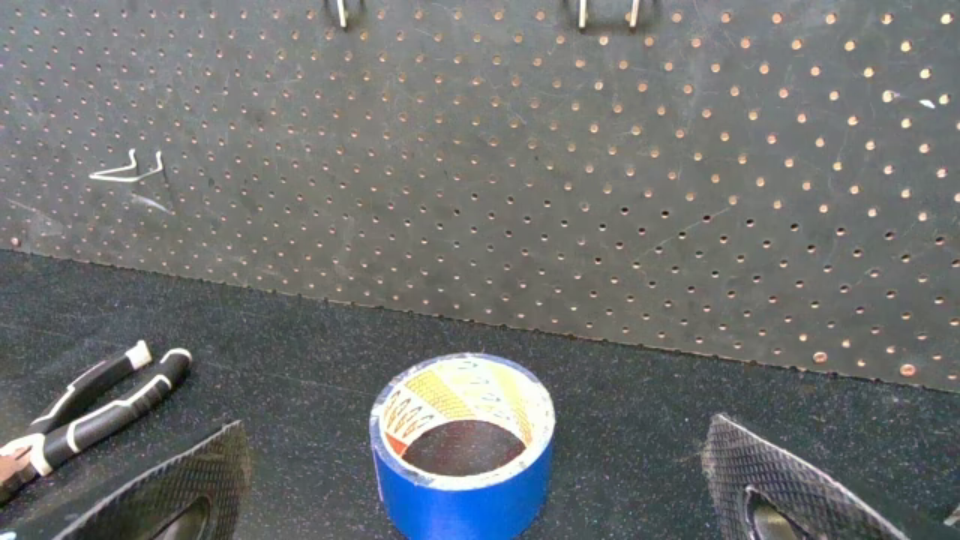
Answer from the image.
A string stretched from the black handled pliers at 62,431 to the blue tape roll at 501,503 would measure 26.1 cm.
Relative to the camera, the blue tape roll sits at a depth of 22.2 cm.
